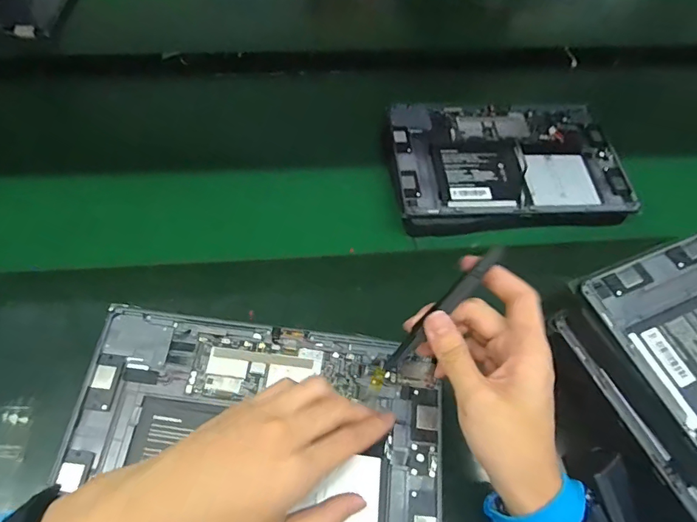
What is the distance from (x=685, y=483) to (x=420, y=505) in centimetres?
18.7

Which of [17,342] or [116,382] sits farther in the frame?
[17,342]

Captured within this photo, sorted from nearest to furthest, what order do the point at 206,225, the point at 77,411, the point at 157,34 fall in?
1. the point at 77,411
2. the point at 206,225
3. the point at 157,34

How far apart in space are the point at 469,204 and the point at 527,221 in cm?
6.3

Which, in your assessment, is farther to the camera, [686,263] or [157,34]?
[157,34]

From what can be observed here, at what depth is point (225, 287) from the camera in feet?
1.396

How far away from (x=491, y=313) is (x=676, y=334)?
15.5 centimetres

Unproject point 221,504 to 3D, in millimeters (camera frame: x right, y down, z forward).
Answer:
(-66, 126, 221)

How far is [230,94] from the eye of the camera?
640 millimetres

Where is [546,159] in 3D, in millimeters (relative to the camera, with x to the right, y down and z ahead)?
(225, -113, 529)

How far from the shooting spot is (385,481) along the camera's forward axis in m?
0.295

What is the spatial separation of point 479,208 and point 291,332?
0.835 ft

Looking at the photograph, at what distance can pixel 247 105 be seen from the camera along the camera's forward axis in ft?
2.121

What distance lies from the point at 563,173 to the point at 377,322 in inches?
11.25

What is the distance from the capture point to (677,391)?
31.5 centimetres

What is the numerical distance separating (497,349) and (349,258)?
0.202m

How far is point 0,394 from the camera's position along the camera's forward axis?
38.6 centimetres

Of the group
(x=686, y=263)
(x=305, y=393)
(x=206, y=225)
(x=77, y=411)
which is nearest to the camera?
(x=305, y=393)

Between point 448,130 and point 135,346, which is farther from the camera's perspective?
point 448,130

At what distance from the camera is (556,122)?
0.571 m

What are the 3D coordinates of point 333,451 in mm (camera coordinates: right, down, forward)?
(-9, 110, 250)

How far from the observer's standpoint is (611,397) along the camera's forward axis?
0.334 meters

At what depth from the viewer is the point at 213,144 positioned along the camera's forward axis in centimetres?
65.2
